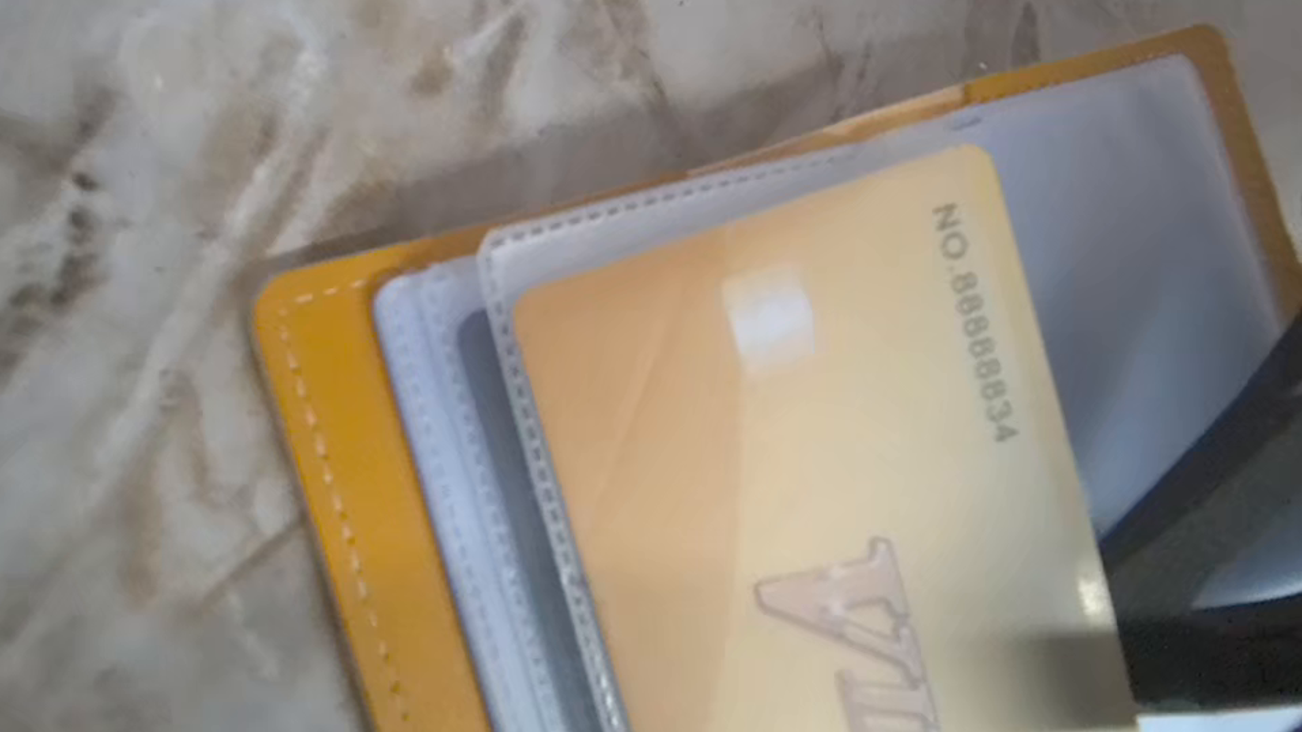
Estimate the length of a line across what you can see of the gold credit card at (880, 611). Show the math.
Actual span ≈ 5.4 cm
Edge pixels: (619, 687), (1095, 549)
Span in pixels = √((1095 - 619)² + (687 - 549)²) = 496 px
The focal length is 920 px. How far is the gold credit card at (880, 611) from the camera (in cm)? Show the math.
Distance from the camera = focal length × actual span / span in pixels = 920 × 5.4 / 496 = 10.0 cm
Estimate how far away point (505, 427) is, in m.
0.10
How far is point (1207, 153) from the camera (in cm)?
12.5
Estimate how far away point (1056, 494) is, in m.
0.10
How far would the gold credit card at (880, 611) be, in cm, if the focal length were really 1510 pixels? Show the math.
Distance from the camera = focal length × actual span / span in pixels = 1510 × 5.4 / 496 = 16.4 cm
